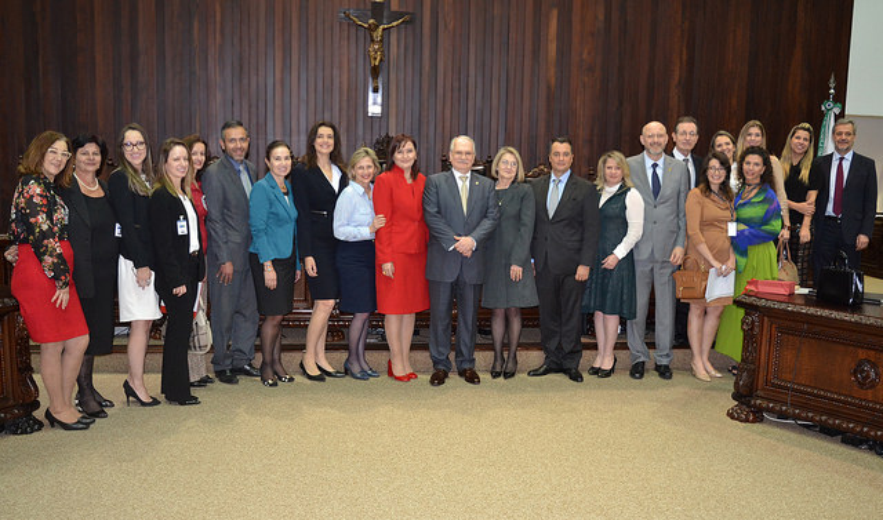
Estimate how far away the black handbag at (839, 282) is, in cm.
362.9
